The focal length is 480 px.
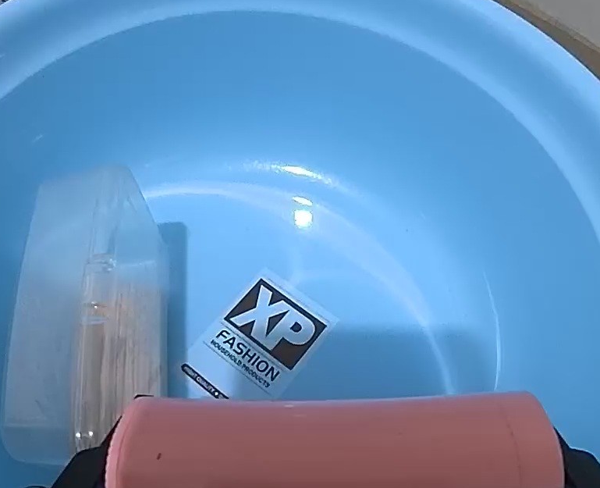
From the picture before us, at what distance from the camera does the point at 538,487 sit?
0.222ft

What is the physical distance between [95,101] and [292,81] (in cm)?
7.2

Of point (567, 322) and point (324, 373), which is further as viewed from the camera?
point (324, 373)

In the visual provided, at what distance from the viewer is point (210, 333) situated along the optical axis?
161 mm

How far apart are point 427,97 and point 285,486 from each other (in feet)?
0.415

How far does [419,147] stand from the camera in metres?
0.158

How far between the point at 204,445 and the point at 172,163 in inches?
5.02

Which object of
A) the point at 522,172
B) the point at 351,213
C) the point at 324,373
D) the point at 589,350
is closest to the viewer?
the point at 589,350

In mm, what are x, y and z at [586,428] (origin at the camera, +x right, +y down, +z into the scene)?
(71, 46, 97)

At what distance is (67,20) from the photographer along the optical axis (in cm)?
13.7

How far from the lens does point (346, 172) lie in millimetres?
175

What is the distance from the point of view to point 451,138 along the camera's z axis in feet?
0.492

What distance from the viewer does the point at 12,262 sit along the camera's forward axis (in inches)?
5.81

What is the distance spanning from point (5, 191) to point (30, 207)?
0.040 ft

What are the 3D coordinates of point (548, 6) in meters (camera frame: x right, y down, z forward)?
(0.697, -0.698, 1.118)

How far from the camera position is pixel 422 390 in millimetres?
150

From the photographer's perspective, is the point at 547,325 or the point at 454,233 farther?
the point at 454,233

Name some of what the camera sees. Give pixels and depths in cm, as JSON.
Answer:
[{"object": "blue basin", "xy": [254, 63], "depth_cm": 16.3}, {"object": "pink cylindrical bottle", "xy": [332, 473], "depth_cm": 7.2}, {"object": "XP label", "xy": [270, 340], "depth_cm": 16.1}]
